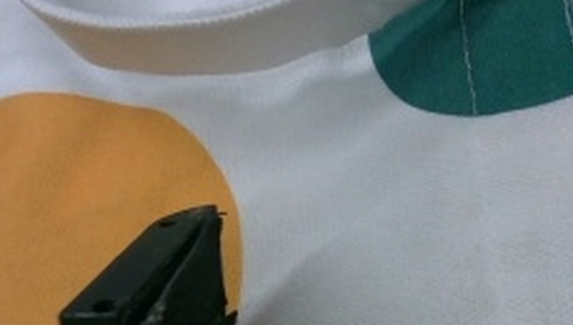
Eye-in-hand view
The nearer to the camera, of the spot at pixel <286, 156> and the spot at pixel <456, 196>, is the spot at pixel <456, 196>.
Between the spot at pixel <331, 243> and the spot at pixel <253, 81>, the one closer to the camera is the spot at pixel <331, 243>.
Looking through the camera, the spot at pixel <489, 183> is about 9 centimetres away.
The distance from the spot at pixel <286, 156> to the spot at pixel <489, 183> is 5 centimetres.
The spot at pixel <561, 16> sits 10 centimetres from the camera.
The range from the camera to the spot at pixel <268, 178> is 13 centimetres.
